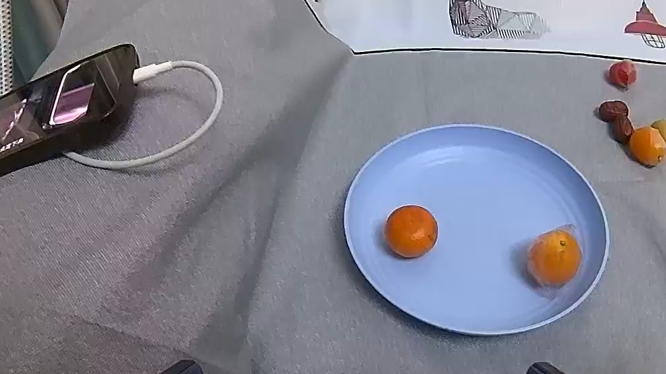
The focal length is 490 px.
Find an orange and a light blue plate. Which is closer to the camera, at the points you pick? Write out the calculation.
Orange: at (412, 225), depth ≈ 34.5 cm
Light blue plate: at (493, 189), depth ≈ 39.3 cm
Comparison: 34.5 < 39.3
Answer: orange
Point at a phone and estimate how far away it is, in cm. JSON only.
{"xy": [76, 106], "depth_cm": 22.2}
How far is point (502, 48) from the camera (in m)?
0.529
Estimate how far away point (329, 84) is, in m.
0.470
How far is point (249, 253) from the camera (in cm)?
29.6
